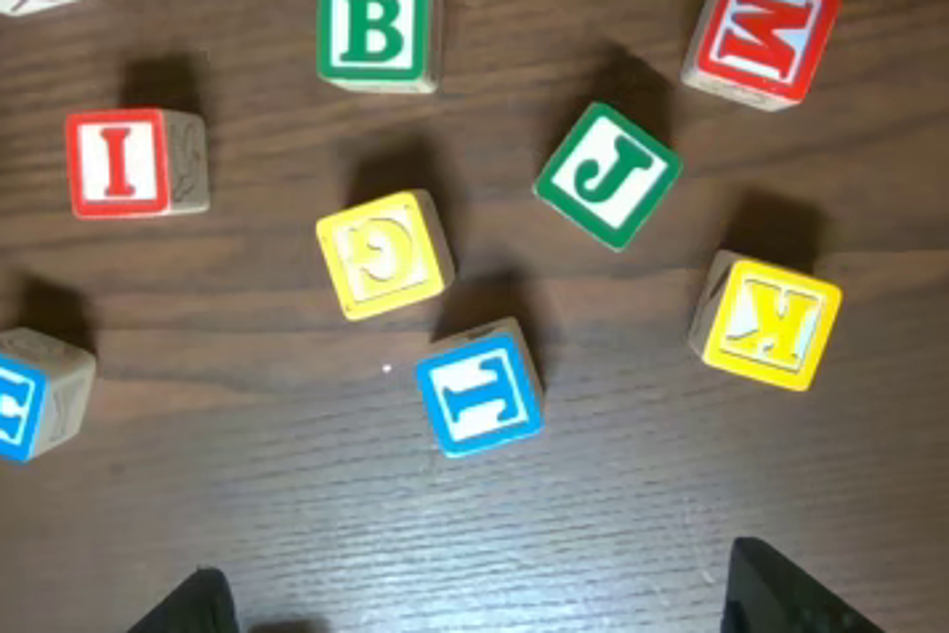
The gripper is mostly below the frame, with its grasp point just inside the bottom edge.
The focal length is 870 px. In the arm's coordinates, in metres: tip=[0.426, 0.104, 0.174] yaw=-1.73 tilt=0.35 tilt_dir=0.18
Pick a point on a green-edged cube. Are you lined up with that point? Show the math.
Green-edged cube: at (378, 1)
Going straight down, the gripper lands at: (523, 386)
Gap right in the image: about -0.041 m
Gap up in the image: about 0.106 m
Image right, in the arm's axes = (cos(yaw), sin(yaw)) = (cos(-1.73), sin(-1.73)) = (-0.159, -0.987)
Image up, in the arm's axes = (-sin(yaw), cos(yaw)) = (0.987, -0.159)
Move = gap right * image right + gap up * image up = -0.041 * (-0.159, -0.987) + 0.106 * (0.987, -0.159) = (0.111, 0.024) m
Target = tip + move = (0.426, 0.104) + (0.111, 0.024) = (0.537, 0.128) m
Distance to move = sqrt(0.111^2 + 0.024^2) = 0.114 m
Lined up (within 0.02 m)? 0.114 >= 0.02, so no
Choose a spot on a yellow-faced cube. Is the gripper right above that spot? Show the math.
Yellow-faced cube: at (378, 238)
Going straight down, the gripper lands at: (523, 386)
Gap right in the image: about -0.042 m
Gap up in the image: about 0.041 m
Image right, in the arm's axes = (cos(yaw), sin(yaw)) = (cos(-1.73), sin(-1.73)) = (-0.159, -0.987)
Image up, in the arm's axes = (-sin(yaw), cos(yaw)) = (0.987, -0.159)
Move = gap right * image right + gap up * image up = -0.042 * (-0.159, -0.987) + 0.041 * (0.987, -0.159) = (0.047, 0.035) m
Target = tip + move = (0.426, 0.104) + (0.047, 0.035) = (0.473, 0.139) m
Distance to move = sqrt(0.047^2 + 0.035^2) = 0.059 m
Lined up (within 0.02 m)? 0.059 >= 0.02, so no
